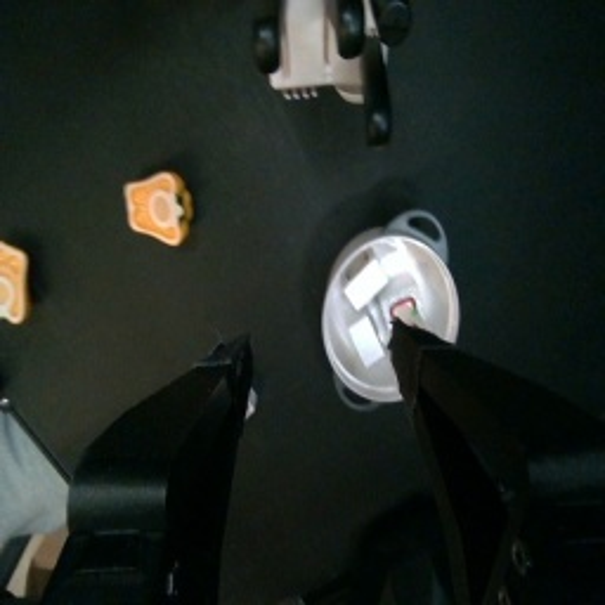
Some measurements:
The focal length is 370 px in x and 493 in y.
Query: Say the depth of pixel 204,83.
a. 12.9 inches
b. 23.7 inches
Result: a. 12.9 inches
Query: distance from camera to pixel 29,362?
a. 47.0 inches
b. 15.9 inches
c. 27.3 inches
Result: b. 15.9 inches
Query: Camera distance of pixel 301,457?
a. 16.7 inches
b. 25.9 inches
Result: a. 16.7 inches
